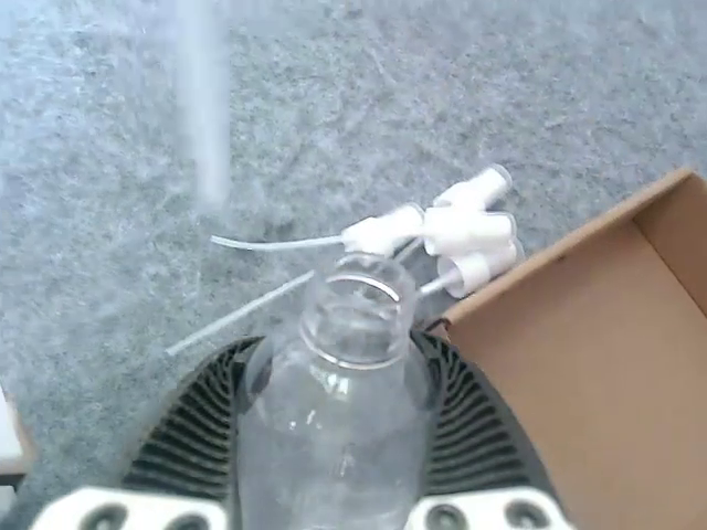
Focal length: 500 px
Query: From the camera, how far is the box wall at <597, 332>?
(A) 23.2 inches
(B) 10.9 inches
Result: (B)
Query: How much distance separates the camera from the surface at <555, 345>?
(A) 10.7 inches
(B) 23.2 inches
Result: (A)
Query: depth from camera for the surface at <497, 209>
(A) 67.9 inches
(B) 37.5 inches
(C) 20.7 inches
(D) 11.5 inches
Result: (D)
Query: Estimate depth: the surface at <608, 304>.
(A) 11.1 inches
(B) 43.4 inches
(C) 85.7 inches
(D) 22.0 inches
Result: (A)
